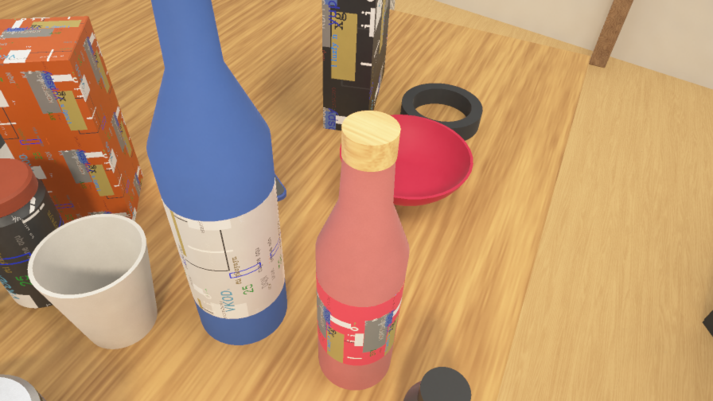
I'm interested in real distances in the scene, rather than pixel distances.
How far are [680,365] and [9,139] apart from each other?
5.057 feet

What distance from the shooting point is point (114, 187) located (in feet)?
1.551

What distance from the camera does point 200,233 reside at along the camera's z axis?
12.71 inches

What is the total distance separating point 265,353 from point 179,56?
9.98 inches

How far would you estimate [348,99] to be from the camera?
0.603 meters

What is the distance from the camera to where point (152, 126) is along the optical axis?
29.6 centimetres

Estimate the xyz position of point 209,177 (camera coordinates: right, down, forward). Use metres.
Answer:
(-0.085, -0.014, 0.290)

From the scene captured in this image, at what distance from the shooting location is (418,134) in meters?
0.600

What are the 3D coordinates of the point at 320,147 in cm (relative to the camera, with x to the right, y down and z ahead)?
(-4.4, -6.5, 61.3)

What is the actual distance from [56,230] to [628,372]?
1.381m

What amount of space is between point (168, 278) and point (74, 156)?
13.6cm

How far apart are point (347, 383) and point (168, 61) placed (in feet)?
0.868

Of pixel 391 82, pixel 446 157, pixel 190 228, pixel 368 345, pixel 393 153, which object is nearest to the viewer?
pixel 393 153

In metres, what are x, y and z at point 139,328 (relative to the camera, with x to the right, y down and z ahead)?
(-0.176, 0.104, 0.408)

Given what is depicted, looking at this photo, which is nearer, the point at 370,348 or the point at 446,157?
the point at 370,348

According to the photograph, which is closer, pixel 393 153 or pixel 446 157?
pixel 393 153

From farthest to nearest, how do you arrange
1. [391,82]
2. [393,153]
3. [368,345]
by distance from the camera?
[391,82]
[368,345]
[393,153]

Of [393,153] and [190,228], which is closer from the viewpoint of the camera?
[393,153]

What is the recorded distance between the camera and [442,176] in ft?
1.873

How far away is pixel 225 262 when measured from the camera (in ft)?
1.125

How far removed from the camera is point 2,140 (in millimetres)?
537

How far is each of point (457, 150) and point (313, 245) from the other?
20.1 cm

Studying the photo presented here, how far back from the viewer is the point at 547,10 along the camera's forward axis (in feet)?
8.590
